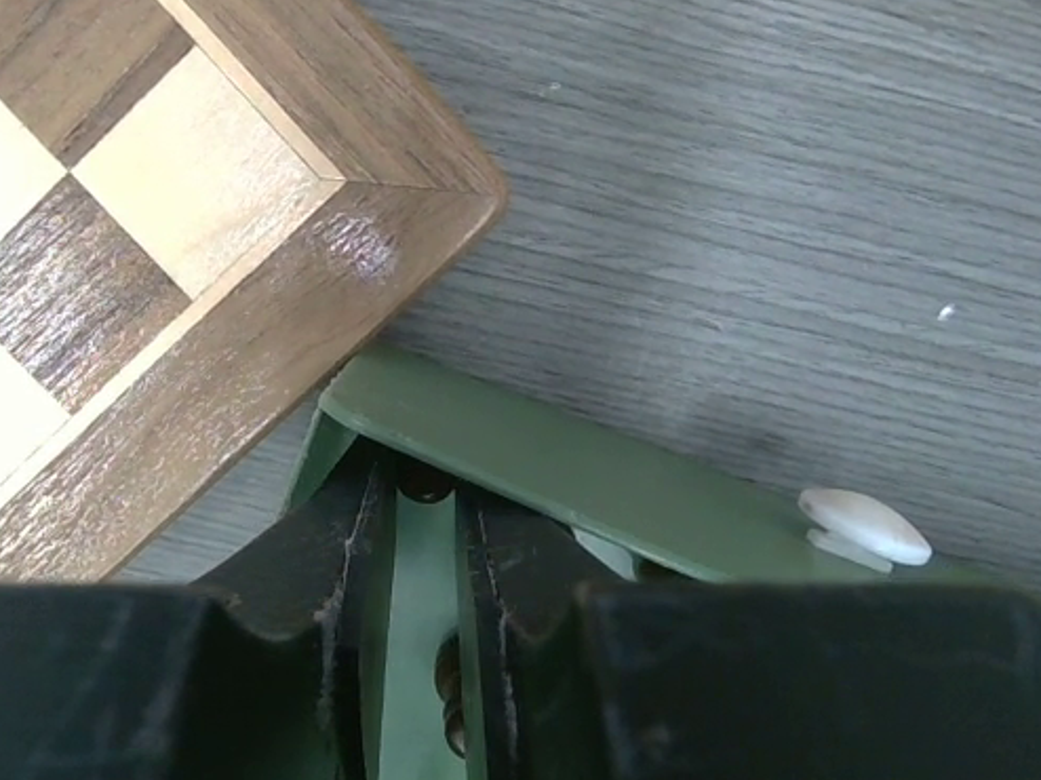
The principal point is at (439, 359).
What is the camera-relative position of the white knob, in m, with the axes x right, y down, z forward?
(0.068, 0.028, 0.130)
